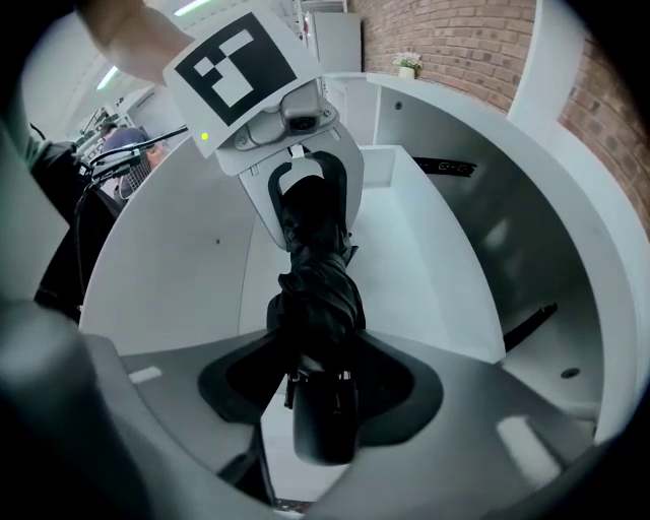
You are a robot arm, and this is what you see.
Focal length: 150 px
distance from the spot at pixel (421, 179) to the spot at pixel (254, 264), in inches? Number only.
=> 11.5
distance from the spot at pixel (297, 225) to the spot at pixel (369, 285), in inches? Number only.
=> 5.3
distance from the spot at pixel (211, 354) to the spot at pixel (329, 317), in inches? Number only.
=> 2.5
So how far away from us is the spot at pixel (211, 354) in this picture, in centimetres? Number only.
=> 4.9
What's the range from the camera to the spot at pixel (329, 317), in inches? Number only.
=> 3.5
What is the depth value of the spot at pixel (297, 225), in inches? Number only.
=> 5.3
